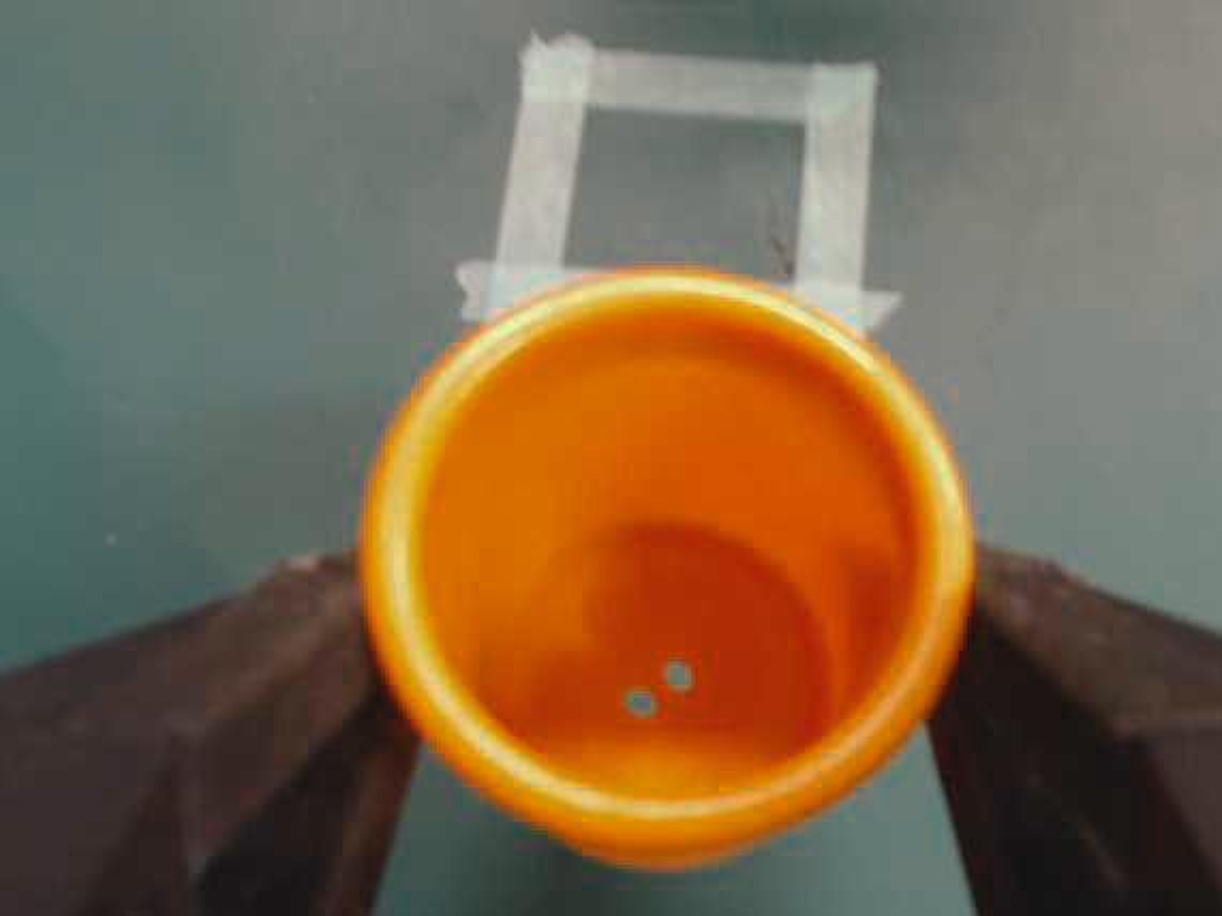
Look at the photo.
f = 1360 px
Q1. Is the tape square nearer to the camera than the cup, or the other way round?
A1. cup

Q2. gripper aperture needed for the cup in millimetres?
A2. 57

